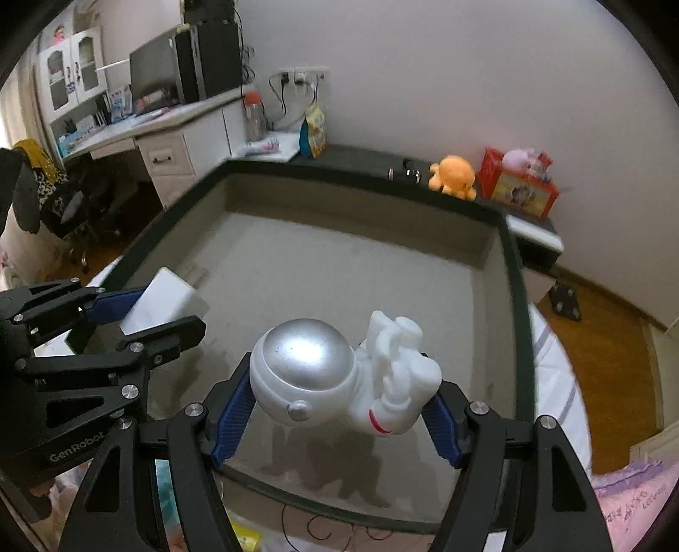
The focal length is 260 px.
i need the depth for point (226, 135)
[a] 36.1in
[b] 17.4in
[a]

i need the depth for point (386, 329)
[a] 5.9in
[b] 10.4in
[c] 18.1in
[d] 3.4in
[d]

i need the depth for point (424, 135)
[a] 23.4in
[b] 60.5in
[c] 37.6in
[c]

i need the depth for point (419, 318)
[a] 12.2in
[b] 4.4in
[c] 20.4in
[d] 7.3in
[d]

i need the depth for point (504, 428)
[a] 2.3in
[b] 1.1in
[a]

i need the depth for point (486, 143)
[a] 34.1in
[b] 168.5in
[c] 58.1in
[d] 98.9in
[a]

